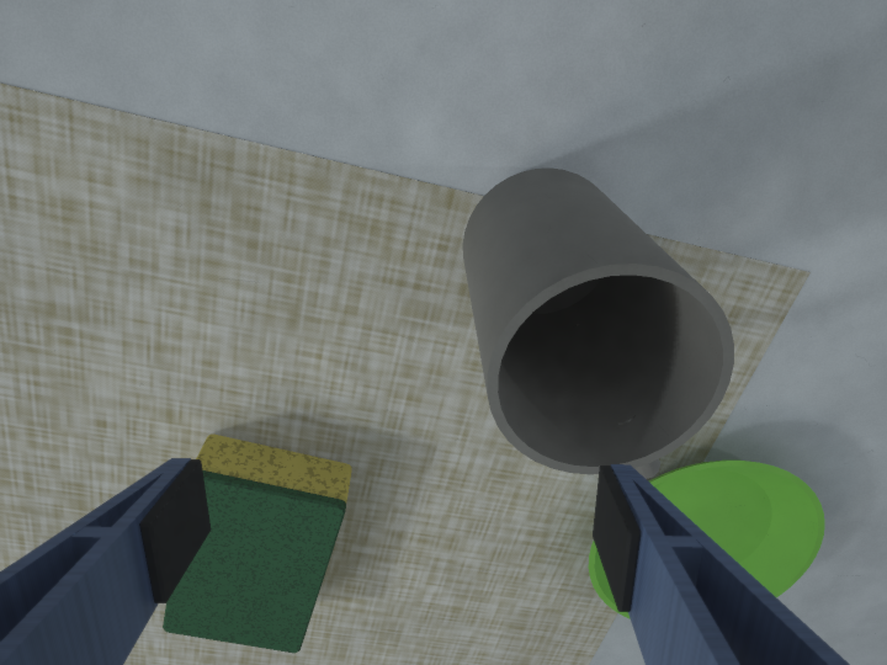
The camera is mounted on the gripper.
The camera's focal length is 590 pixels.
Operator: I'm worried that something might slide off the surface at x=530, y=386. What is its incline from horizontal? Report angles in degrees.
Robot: 90 deg
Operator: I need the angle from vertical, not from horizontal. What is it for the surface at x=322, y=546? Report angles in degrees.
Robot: 90 deg
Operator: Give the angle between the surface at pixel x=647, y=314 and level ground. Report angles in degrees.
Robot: 90 deg
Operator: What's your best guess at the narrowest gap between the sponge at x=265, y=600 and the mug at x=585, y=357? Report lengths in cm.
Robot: 11.4 cm
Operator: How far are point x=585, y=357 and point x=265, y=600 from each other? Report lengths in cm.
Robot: 21.1 cm
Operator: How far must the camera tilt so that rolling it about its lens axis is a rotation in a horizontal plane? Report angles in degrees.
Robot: 28 deg
